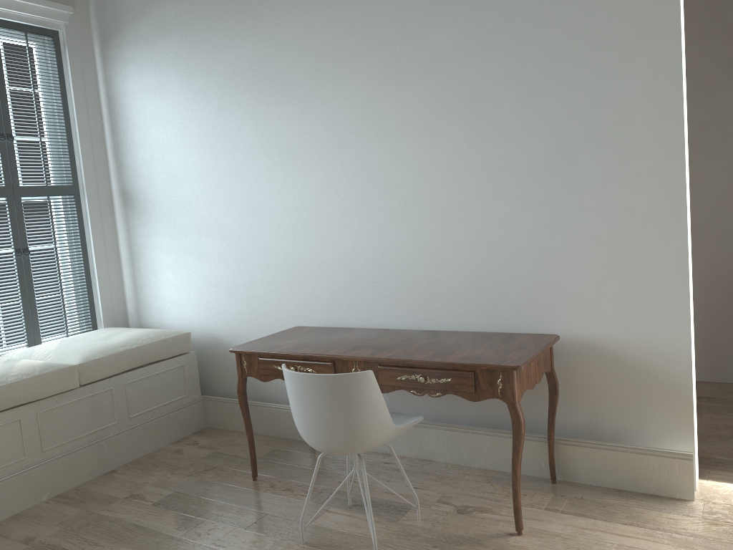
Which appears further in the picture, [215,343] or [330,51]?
[215,343]

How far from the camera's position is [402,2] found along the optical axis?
9.85 feet

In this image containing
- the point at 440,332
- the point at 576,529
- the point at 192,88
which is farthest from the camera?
the point at 192,88

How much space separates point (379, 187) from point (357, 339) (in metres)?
0.78

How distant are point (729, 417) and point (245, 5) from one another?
344 cm

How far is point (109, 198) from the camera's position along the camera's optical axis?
4.29 metres

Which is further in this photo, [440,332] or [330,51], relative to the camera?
[330,51]

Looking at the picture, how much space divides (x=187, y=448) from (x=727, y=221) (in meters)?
3.47

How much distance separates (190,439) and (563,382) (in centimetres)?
220

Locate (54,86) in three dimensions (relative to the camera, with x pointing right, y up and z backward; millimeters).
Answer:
(-1953, 1179, -3969)

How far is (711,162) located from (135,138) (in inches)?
141

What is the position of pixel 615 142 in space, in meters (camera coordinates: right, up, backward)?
(1.02, 0.54, -2.60)

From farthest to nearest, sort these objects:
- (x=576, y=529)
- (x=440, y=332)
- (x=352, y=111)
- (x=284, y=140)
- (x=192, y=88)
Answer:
(x=192, y=88) → (x=284, y=140) → (x=352, y=111) → (x=440, y=332) → (x=576, y=529)

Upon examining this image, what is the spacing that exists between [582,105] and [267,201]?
177 centimetres

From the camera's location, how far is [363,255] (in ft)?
10.9

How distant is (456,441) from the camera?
10.1 ft

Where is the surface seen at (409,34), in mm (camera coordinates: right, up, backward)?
(205, 1141, -3007)

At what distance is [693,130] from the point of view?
3.87 m

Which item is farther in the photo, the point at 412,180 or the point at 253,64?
the point at 253,64

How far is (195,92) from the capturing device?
3.77 meters

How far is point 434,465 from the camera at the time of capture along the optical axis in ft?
10.2

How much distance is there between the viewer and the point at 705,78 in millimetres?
3796

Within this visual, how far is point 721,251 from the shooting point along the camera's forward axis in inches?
153
